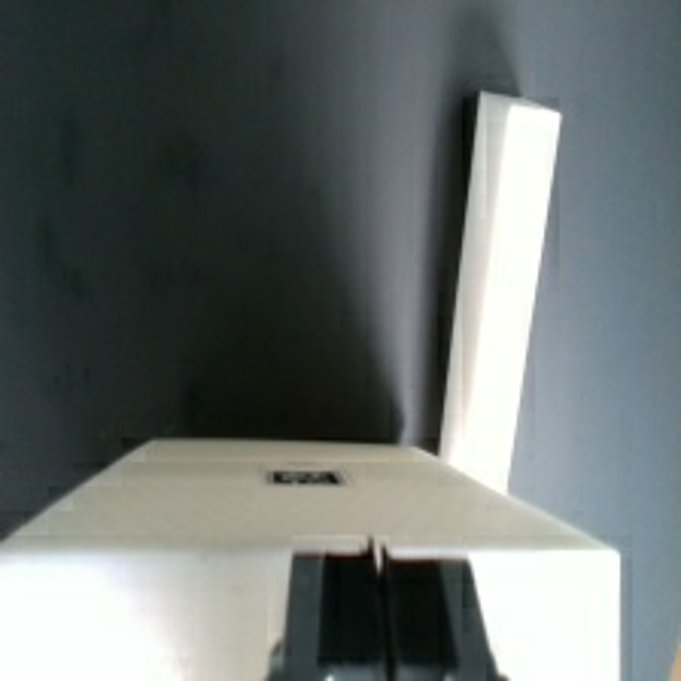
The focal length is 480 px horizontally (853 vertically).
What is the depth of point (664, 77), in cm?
21.9
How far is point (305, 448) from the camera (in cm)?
21.7
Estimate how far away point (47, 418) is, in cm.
21.2
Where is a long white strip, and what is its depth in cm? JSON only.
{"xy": [515, 141], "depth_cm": 18.5}
